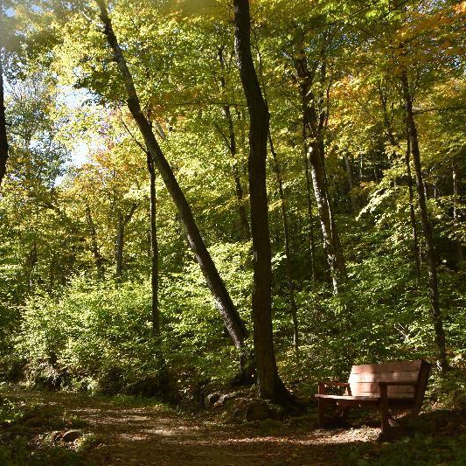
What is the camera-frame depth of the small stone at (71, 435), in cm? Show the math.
Opposite edges: (62, 439), (82, 431)
Physical size across the line of sight ≈ 35.2 cm
Size in pixels = sqrt((82 - 62)^2 + (439 - 431)^2) = 22 px
Focal length ≈ 430 px
Depth = focal length * physical size / size in pixels = 430 * 35.2 / 22 = 688.0 cm
